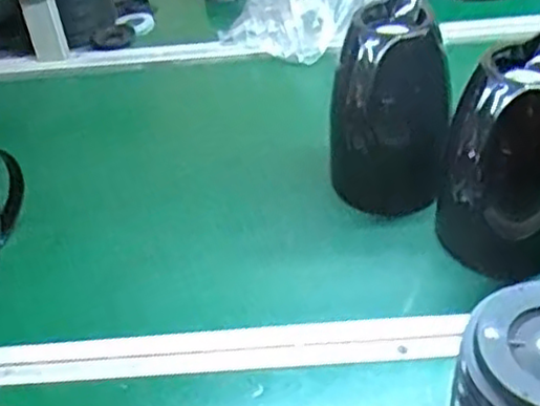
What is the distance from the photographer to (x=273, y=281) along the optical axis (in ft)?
2.686

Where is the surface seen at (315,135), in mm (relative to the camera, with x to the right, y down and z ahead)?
(53, -79, 897)

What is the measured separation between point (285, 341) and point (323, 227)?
0.571 feet

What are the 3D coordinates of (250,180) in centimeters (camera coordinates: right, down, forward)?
(-2.3, -2.6, 88.9)

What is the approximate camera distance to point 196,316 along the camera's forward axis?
0.820 m

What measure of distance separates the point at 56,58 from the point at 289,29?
0.348 m

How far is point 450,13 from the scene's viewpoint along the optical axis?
1.236 metres

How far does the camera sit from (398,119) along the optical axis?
80.3cm

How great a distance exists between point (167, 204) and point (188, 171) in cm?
4.9

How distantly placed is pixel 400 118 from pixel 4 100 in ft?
1.819

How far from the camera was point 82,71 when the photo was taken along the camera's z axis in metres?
1.099

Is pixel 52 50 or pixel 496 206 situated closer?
pixel 496 206

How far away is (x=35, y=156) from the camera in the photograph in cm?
99.2

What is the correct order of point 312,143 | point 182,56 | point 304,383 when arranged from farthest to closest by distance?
point 182,56 > point 312,143 > point 304,383

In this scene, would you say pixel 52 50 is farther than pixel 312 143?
Yes

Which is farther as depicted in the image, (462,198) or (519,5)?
(519,5)

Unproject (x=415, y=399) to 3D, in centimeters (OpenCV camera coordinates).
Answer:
(12.0, 16.1, 62.4)

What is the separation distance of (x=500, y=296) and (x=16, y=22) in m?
0.833

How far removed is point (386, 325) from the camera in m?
0.689

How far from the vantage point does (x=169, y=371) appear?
0.685 meters

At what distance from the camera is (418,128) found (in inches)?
31.49

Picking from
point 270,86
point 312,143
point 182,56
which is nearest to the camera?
point 312,143

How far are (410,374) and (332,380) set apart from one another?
67 millimetres
